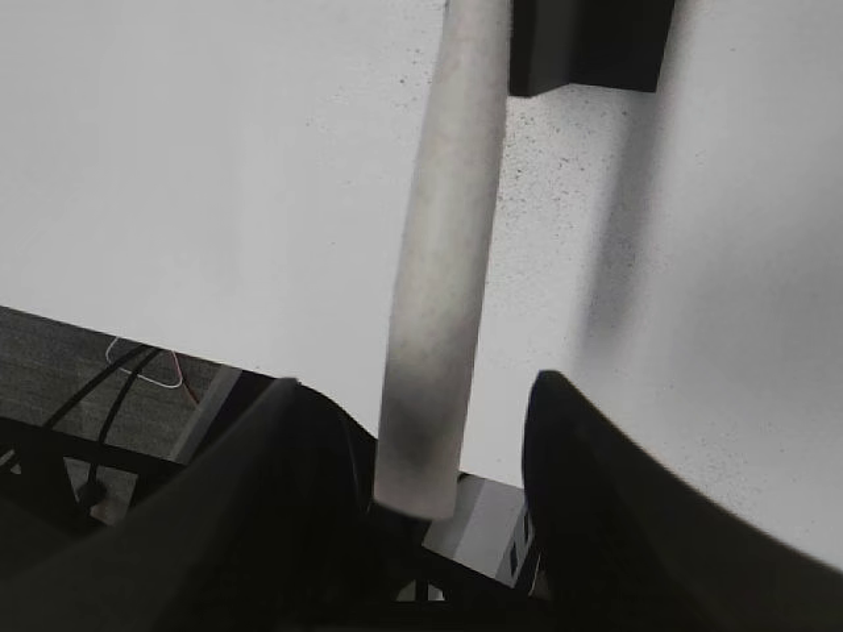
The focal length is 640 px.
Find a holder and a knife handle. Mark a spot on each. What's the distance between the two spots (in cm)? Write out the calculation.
Holder: pixel (586, 45), depth ≈ 23.6 cm
Knife handle: pixel (448, 237), depth ≈ 12.2 cm
Offset across the image ≈ 9.6 cm
Depth offset = 23.6 - 12.2 = 11.4 cm
Straight-line distance = √(offset across the image² + depth offset²) = √(9.6² + 11.4²) = 14.9 cm
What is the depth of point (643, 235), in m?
0.26
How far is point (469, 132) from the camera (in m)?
0.12
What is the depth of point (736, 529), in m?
0.07
